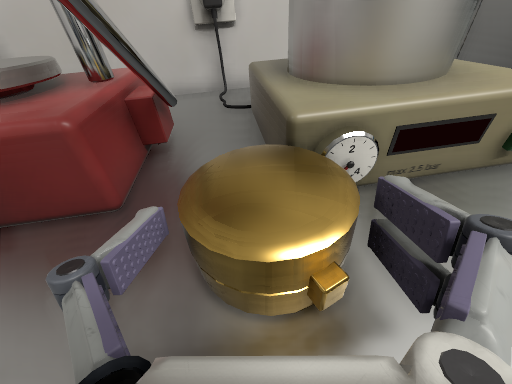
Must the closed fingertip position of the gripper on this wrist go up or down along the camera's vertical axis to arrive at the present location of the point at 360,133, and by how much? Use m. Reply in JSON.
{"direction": "up", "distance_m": 0.056}

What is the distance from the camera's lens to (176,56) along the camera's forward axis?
1.563 ft

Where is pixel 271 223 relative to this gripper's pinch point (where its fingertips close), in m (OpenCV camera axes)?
(0.001, 0.000, -0.027)

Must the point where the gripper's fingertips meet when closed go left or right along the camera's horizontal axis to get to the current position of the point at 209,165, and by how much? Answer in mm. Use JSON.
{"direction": "left", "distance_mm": 37}

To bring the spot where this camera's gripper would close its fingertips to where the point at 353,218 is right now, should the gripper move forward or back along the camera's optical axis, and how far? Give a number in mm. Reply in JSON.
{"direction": "back", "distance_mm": 23}

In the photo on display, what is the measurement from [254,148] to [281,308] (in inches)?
4.12

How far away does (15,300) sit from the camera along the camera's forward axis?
0.476 ft

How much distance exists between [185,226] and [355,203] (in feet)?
0.285

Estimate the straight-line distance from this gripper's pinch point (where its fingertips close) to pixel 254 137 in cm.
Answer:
20.7

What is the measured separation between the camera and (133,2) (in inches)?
16.33

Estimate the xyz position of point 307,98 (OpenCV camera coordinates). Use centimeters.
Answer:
(4.2, -7.6, 18.0)

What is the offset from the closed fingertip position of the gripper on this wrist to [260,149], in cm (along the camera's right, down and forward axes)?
(-0.3, -4.5, 3.0)

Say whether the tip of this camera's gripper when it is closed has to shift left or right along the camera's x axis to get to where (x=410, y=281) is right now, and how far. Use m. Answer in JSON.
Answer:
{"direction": "right", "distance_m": 0.061}

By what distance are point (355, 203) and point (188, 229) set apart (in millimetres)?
85

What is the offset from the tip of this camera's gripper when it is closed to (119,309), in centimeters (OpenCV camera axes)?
(-9.1, 5.8, 0.6)

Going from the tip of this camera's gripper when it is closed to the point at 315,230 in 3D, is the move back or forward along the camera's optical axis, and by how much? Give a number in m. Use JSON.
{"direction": "back", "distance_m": 0.032}

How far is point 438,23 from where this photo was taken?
17.0 centimetres

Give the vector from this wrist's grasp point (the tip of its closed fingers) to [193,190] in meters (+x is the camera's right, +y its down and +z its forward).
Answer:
(-0.042, -0.015, -0.003)

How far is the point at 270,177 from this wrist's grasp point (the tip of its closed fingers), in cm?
2.3

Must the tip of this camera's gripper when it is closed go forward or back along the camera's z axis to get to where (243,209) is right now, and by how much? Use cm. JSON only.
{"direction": "back", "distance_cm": 1.8}
